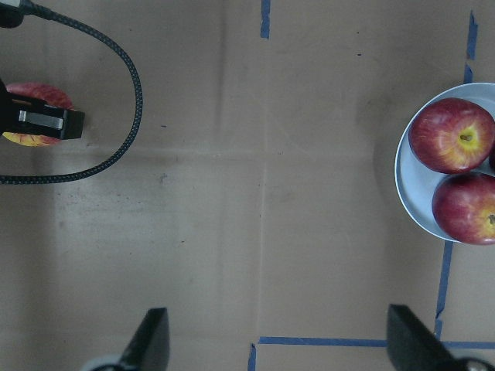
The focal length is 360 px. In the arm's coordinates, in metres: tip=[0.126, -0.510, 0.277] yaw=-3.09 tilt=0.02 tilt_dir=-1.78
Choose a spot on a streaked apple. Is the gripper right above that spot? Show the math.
Streaked apple: pixel (452, 131)
Going straight down, the gripper lands at: (259, 213)
Error right in the image ≈ 0.190 m
Error up in the image ≈ 0.090 m
Image right, in the arm's axes = (cos(yaw), sin(yaw)) = (cos(-3.09), sin(-3.09)) = (-0.999, -0.052)
Image up, in the arm's axes = (-sin(yaw), cos(yaw)) = (0.052, -0.999)
Move = error right × image right + error up × image up = 0.190 × (-0.999, -0.052) + 0.090 × (0.052, -0.999) = (-0.185, -0.100) m
New position = tip + move = (0.126, -0.510) + (-0.185, -0.100) = (-0.059, -0.610) m
Distance to move = √((-0.185)² + (-0.100)²) = 0.210 m
Lined up (within 0.02 m)? 0.210 ≥ 0.02, so no
